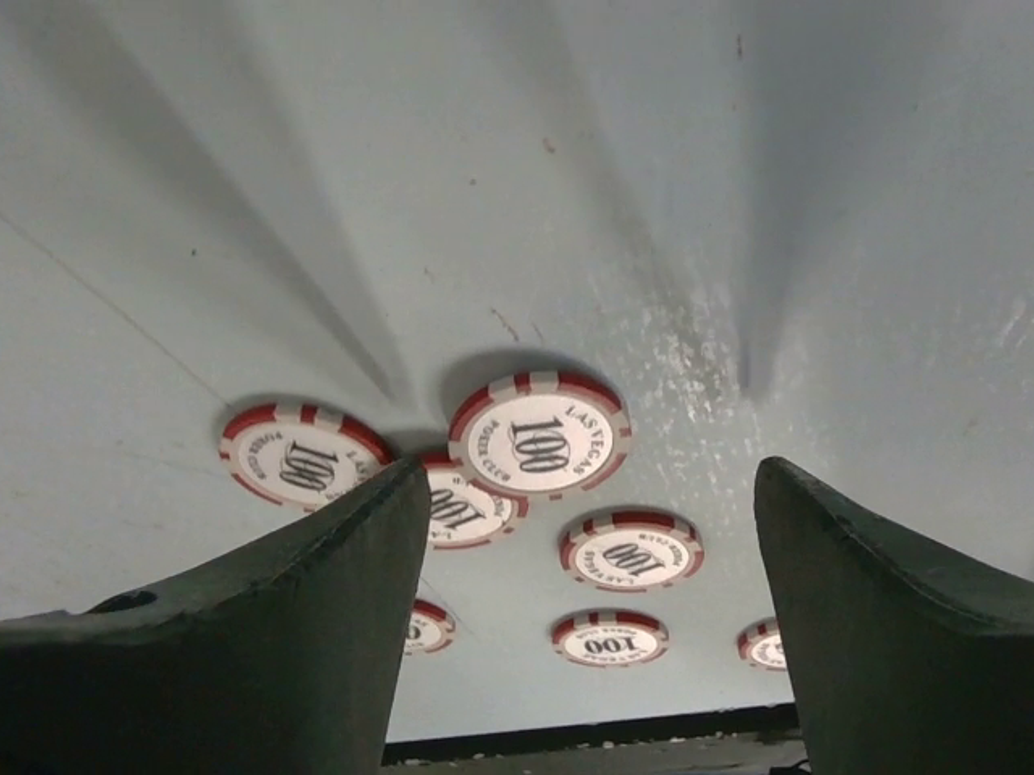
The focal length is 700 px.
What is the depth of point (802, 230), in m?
0.118
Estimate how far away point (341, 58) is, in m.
0.097
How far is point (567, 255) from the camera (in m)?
0.122
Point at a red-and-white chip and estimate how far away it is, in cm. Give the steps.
Location: (542, 431)
Edges: (449, 435), (630, 435)
Apparent size = 630 − 449 = 181 px
Physical size ≈ 3.9 cm
Distance from the camera = focal length × physical size ÷ apparent size = 700 × 3.9 ÷ 181 = 15.1 cm
